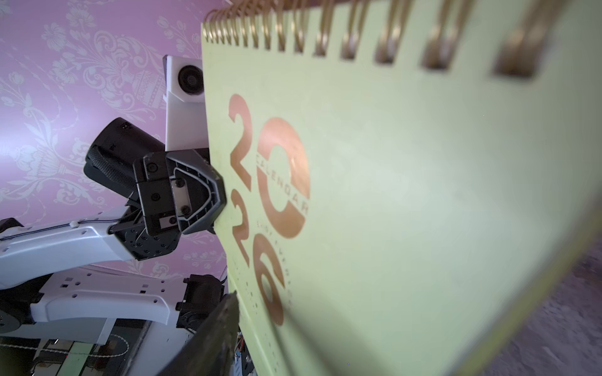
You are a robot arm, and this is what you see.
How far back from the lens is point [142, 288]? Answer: 36.9 cm
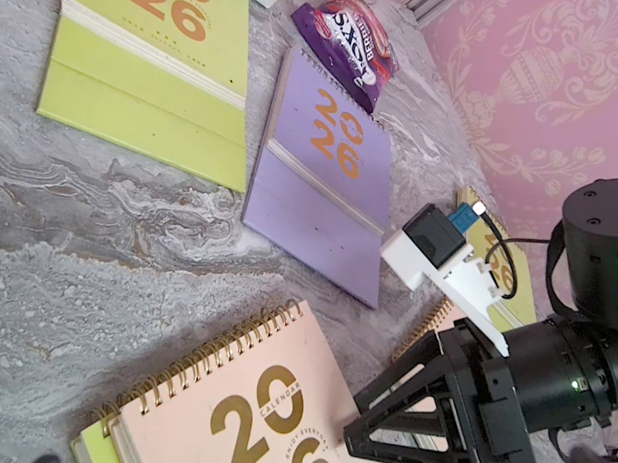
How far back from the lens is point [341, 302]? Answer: 42.7 cm
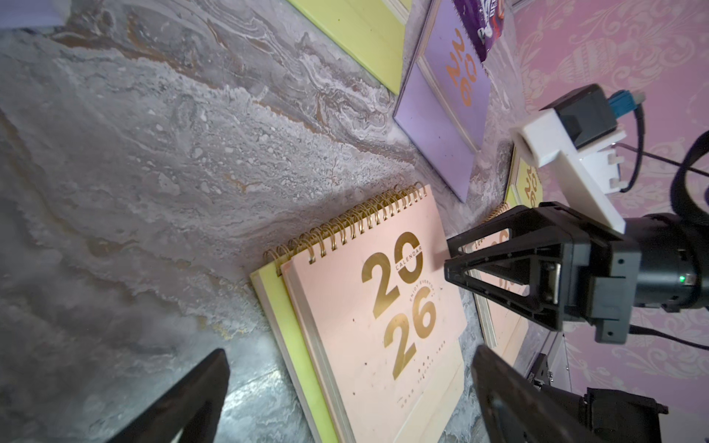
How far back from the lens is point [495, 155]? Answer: 41.5 cm
